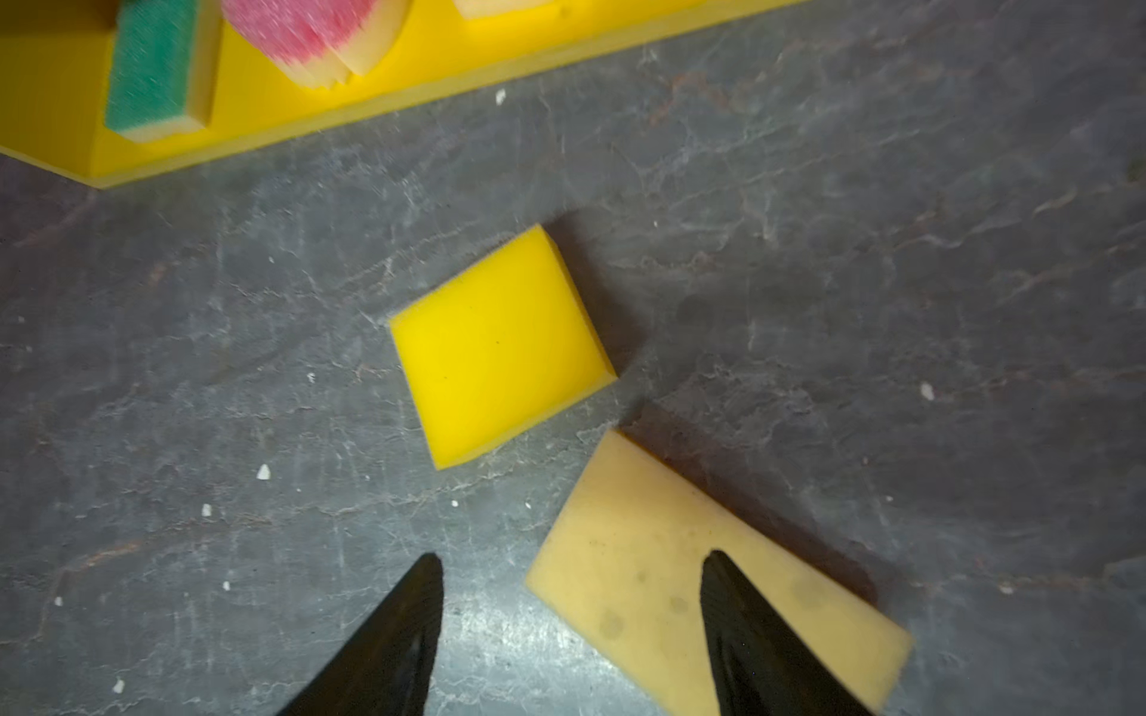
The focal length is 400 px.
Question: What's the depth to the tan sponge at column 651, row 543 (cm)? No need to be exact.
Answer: That's 15cm.

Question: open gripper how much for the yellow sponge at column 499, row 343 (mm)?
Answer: The yellow sponge at column 499, row 343: about 86mm.

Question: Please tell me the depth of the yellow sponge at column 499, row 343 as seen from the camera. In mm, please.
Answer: The depth is 172mm.

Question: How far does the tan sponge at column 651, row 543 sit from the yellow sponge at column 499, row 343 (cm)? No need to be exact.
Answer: 10cm

